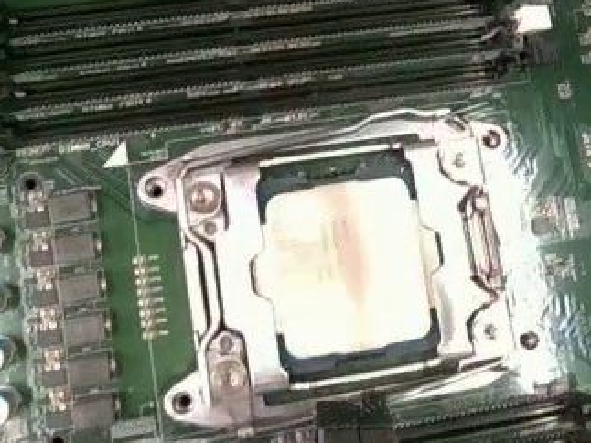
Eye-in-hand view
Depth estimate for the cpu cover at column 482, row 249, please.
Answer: 19.7 centimeters
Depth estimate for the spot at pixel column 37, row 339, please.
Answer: 19.0 centimeters
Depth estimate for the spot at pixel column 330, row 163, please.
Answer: 19.5 centimeters
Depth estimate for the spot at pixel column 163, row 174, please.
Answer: 19.4 centimeters
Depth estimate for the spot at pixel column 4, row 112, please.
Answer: 18.4 centimeters
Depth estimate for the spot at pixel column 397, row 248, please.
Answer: 19.2 centimeters
